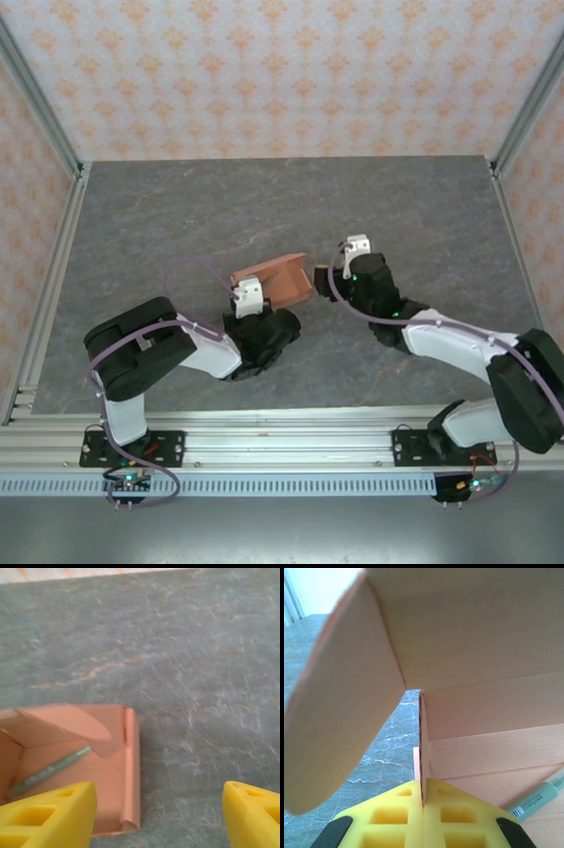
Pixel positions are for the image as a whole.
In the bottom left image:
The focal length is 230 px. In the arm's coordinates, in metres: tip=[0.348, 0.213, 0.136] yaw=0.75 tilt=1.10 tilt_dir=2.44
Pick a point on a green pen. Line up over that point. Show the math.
Green pen: at (48, 770)
Where the gripper would land: (193, 832)
Offset right in the image ≈ -0.147 m
Offset up in the image ≈ 0.062 m
Image right, in the arm's axes = (cos(yaw), sin(yaw)) = (cos(0.75), sin(0.75)) = (0.732, 0.682)
Image up, in the arm's axes = (-sin(yaw), cos(yaw)) = (-0.682, 0.732)
Move = offset right * image right + offset up * image up = -0.147 * (0.732, 0.682) + 0.062 * (-0.682, 0.732) = (-0.150, -0.055) m
Target = tip + move = (0.348, 0.213) + (-0.150, -0.055) = (0.198, 0.158) m
Distance to move = sqrt((-0.150)^2 + (-0.055)^2) = 0.160 m
Lined up already (within 0.02 m)? 0.160 >= 0.02, so no
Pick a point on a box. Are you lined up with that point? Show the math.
Box: at (109, 766)
Where the gripper would land: (193, 832)
Offset right in the image ≈ -0.080 m
Offset up in the image ≈ 0.064 m
Image right, in the arm's axes = (cos(yaw), sin(yaw)) = (cos(0.75), sin(0.75)) = (0.732, 0.682)
Image up, in the arm's axes = (-sin(yaw), cos(yaw)) = (-0.682, 0.732)
Move = offset right * image right + offset up * image up = -0.080 * (0.732, 0.682) + 0.064 * (-0.682, 0.732) = (-0.102, -0.008) m
Target = tip + move = (0.348, 0.213) + (-0.102, -0.008) = (0.246, 0.205) m
Distance to move = sqrt((-0.102)^2 + (-0.008)^2) = 0.102 m
Lined up (within 0.02 m)? 0.102 >= 0.02, so no
